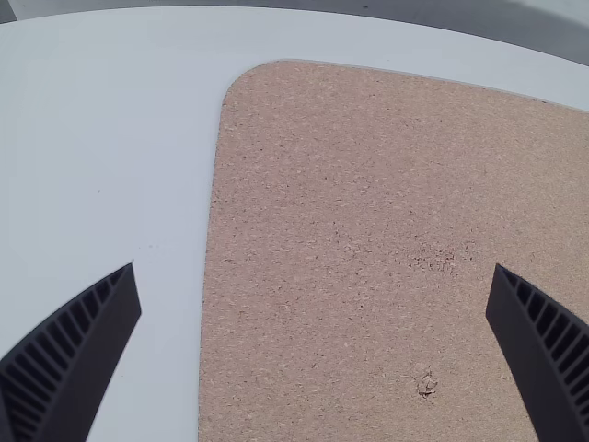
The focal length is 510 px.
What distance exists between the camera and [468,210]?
290mm

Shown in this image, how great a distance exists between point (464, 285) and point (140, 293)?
0.587 ft

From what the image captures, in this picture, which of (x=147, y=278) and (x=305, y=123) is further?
(x=305, y=123)

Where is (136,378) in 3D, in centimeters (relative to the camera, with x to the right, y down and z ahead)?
(-9.5, 7.8, 24.2)

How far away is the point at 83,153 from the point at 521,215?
0.884 feet

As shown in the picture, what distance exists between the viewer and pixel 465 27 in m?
0.709

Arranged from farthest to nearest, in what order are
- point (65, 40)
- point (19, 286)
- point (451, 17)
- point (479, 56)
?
1. point (451, 17)
2. point (479, 56)
3. point (65, 40)
4. point (19, 286)

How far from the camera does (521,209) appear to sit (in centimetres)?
29.6

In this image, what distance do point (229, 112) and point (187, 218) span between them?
0.220 feet

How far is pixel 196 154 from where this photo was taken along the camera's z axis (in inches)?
10.91

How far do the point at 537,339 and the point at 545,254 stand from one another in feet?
0.699

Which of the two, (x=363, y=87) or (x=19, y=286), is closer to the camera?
(x=19, y=286)

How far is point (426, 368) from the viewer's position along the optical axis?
0.263 m

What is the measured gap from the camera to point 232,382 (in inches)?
9.75

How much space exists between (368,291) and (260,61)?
0.153 metres

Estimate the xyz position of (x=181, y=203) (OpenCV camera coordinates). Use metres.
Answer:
(-0.074, -0.015, 0.269)

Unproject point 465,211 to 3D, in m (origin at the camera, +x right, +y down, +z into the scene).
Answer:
(0.087, -0.011, 0.290)

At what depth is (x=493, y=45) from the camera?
0.332 meters

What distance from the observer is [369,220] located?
28.0cm

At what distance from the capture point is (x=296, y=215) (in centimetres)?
27.5

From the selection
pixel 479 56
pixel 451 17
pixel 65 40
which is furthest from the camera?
pixel 451 17

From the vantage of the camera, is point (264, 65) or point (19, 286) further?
point (264, 65)

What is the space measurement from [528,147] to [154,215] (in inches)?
9.43
